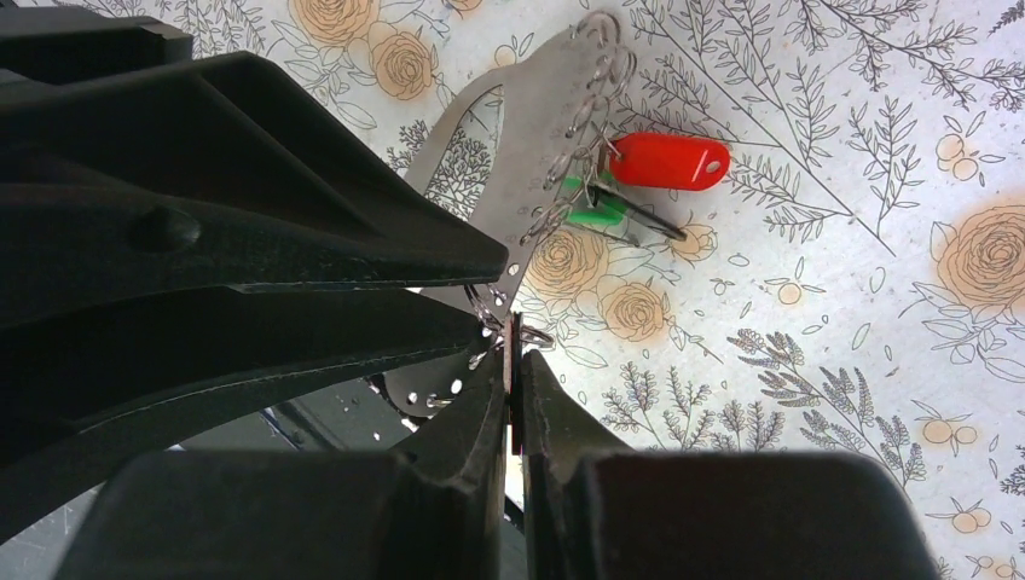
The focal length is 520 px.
The estimate for the length of the red key is 5 cm.
The breadth of the red key is about 2 cm.
